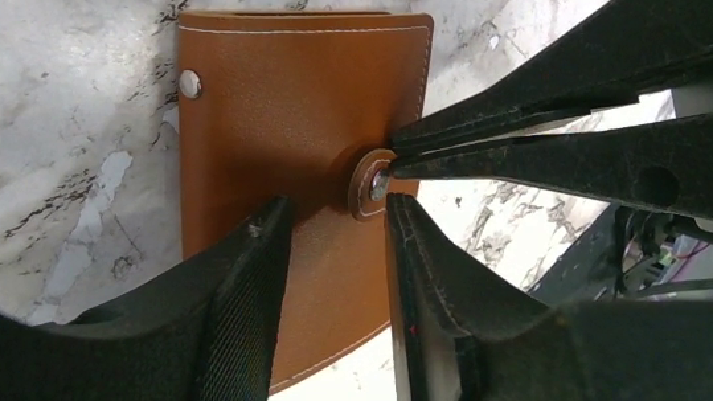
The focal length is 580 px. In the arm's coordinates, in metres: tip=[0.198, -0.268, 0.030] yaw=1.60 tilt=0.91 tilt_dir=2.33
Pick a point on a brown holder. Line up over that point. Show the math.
Brown holder: pixel (314, 77)
Going straight down, the gripper lands at: (316, 196)
Error right in the picture ~ -0.001 m
Error up in the picture ~ 0.033 m
Picture right, in the arm's axes = (cos(yaw), sin(yaw)) = (cos(1.60), sin(1.60)) = (-0.029, 1.000)
Picture up, in the arm's axes = (-sin(yaw), cos(yaw)) = (-1.000, -0.029)
Move = error right * picture right + error up * picture up = -0.001 * (-0.029, 1.000) + 0.033 * (-1.000, -0.029) = (-0.033, -0.002) m
Goal = tip + move = (0.198, -0.268) + (-0.033, -0.002) = (0.165, -0.270) m
Length of the move = sqrt((-0.033)**2 + (-0.002)**2) = 0.033 m
Lined up to begin with (within 0.02 m)? 0.033 >= 0.02, so no
